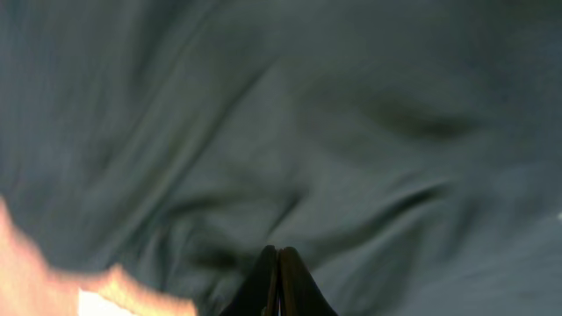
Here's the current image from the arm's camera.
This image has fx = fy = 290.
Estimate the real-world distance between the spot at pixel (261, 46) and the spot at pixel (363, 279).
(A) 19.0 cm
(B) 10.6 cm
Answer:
(A)
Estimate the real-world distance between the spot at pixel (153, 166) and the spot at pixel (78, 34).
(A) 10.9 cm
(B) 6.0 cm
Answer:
(A)
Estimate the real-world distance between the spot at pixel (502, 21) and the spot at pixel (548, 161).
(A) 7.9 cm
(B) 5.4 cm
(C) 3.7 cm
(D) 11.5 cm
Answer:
(A)
